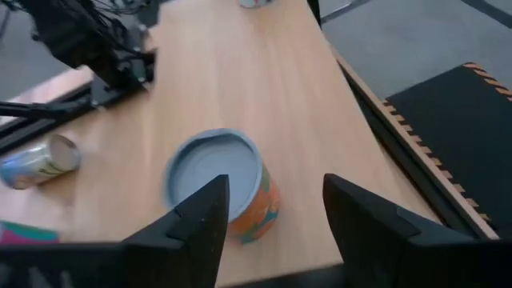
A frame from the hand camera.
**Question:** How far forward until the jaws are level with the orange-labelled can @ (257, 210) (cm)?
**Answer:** 2.7 cm

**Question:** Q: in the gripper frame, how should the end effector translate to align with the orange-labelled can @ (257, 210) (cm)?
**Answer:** left by 0.9 cm, down by 3.1 cm

